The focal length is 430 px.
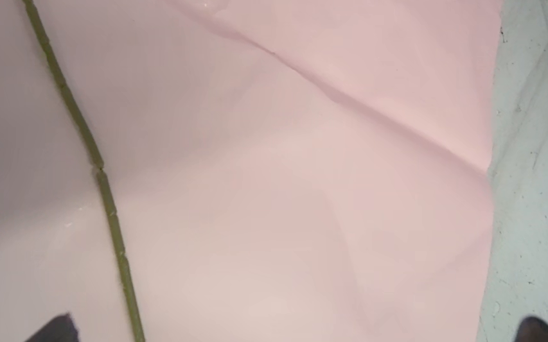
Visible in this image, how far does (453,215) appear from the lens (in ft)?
0.99

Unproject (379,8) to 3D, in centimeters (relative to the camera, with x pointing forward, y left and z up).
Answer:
(27.8, -7.2, 10.4)

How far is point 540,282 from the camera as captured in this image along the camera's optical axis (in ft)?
1.13

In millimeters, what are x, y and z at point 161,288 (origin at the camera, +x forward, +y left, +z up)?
(208, 49, -47)

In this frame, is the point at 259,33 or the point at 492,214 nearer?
the point at 259,33

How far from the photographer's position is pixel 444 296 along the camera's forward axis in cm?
29.3

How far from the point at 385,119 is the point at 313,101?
0.06m

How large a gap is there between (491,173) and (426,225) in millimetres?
81

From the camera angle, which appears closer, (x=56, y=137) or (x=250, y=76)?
(x=56, y=137)

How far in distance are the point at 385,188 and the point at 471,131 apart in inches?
3.82

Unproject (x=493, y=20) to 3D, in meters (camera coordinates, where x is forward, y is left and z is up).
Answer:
(0.340, -0.186, 0.119)

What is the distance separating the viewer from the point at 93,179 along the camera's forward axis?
19.5 cm

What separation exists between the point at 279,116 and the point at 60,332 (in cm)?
16.0

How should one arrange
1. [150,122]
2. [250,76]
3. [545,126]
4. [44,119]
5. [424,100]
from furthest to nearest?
[545,126] → [424,100] → [250,76] → [150,122] → [44,119]

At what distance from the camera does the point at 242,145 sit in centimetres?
22.8

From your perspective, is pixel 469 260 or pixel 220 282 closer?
pixel 220 282

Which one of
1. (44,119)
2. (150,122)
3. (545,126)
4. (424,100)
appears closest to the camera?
(44,119)

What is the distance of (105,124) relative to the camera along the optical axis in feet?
0.65

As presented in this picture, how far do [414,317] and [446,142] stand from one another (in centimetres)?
11.1

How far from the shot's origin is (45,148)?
0.613ft

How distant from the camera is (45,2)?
18.7 centimetres

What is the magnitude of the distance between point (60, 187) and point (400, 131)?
0.20 meters

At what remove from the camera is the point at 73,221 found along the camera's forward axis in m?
0.19
